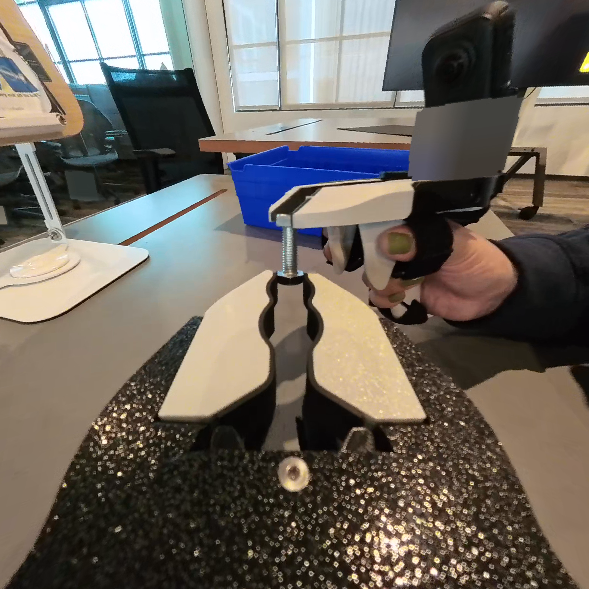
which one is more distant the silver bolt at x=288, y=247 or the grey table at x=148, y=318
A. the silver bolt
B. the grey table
B

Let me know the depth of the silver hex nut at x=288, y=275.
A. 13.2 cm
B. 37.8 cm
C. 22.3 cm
A

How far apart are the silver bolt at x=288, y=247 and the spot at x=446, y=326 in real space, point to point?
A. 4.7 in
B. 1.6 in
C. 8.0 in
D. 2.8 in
C

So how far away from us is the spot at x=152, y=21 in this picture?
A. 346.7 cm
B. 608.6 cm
A

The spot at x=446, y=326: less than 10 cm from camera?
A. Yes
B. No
B

